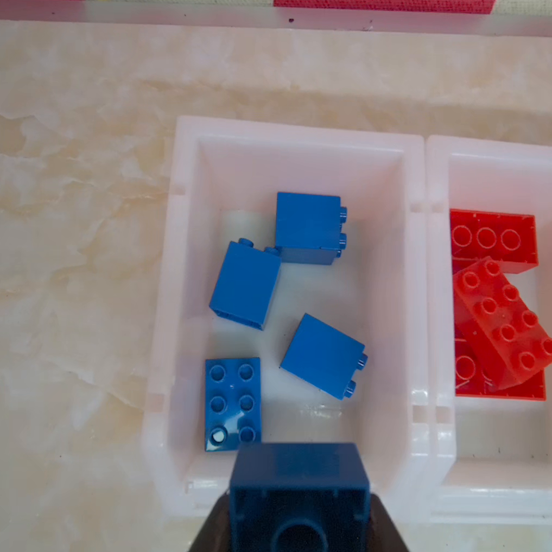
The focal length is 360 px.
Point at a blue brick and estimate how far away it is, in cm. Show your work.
Position in the image: (248, 275)
Edges: (234, 320), (256, 249)
Size in pixels = √((256 - 234)² + (320 - 249)²) = 74 px
Physical size ≈ 4.0 cm
Distance = focal length · physical size / size in pixels = 360 · 4.0 / 74 = 19.5 cm
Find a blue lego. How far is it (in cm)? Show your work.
Position in the image: (299, 488)
Edges: (231, 531), (366, 531)
Size in pixels = 366 - 231 = 135 px
Physical size ≈ 2.9 cm
Distance = focal length · physical size / size in pixels = 360 · 2.9 / 135 = 7.7 cm
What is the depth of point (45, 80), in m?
0.252
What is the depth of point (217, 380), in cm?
20.3
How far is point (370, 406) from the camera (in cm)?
21.3
